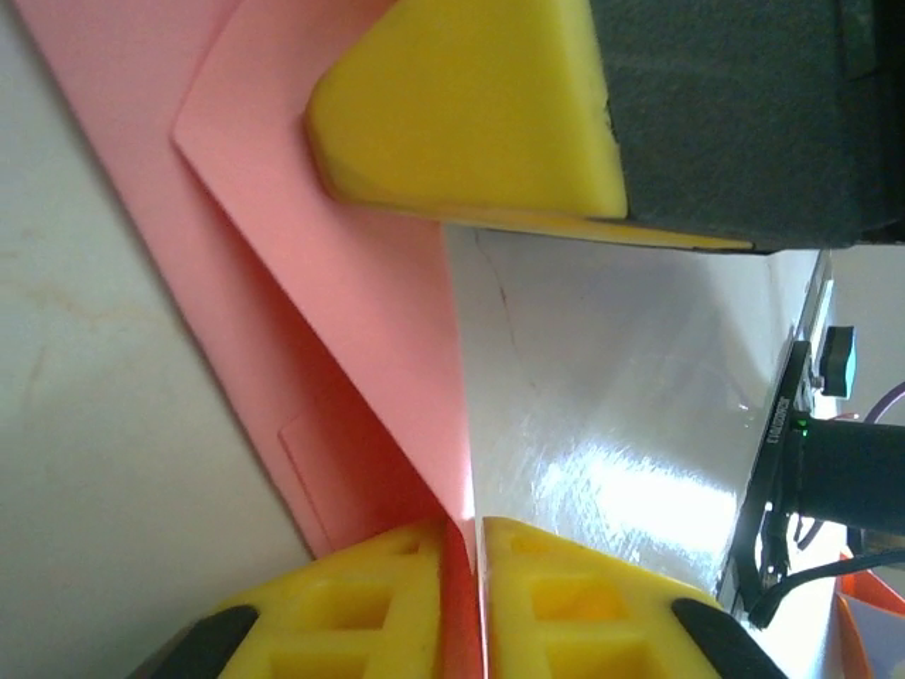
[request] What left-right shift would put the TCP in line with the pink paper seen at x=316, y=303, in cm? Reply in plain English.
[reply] Probably 2.1 cm to the left.
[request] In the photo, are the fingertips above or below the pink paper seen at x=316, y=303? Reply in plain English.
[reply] The fingertips appear below the pink paper seen at x=316, y=303 in the photo.
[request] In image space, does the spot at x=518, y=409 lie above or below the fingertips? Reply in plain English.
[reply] In the image, the spot at x=518, y=409 is above the fingertips.
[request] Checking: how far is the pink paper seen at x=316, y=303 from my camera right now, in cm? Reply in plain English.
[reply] Estimated at 7.8 cm.
